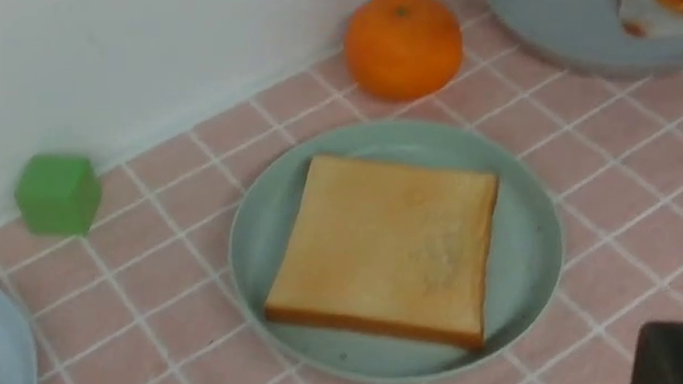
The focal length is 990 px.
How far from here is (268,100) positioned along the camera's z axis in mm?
676

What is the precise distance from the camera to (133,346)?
550 mm

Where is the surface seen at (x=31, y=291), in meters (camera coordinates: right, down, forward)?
(-0.181, 0.058, 0.580)

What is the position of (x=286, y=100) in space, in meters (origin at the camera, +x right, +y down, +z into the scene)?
(-0.038, -0.063, 0.675)

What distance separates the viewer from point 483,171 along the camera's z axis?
24.32 inches

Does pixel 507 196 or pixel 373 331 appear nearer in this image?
pixel 373 331

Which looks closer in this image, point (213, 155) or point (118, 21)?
point (118, 21)

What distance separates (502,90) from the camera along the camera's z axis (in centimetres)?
66.9

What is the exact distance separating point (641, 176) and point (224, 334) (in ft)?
0.880

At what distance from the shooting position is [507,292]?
0.556m

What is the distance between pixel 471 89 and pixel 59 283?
11.62 inches

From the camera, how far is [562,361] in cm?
52.6

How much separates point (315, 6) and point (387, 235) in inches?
7.85

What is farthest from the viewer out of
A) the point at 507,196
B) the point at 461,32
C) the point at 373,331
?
the point at 461,32

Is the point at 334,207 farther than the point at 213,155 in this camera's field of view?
No

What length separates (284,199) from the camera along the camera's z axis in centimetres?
60.4

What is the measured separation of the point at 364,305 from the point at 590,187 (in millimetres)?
172

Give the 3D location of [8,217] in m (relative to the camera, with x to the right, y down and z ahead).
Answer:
(-0.208, 0.016, 0.618)

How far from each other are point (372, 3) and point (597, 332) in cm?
25.6

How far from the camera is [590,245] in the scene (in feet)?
1.888

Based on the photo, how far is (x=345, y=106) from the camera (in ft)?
2.183

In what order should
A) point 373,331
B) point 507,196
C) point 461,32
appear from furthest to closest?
1. point 461,32
2. point 507,196
3. point 373,331

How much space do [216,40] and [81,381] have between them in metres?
0.232
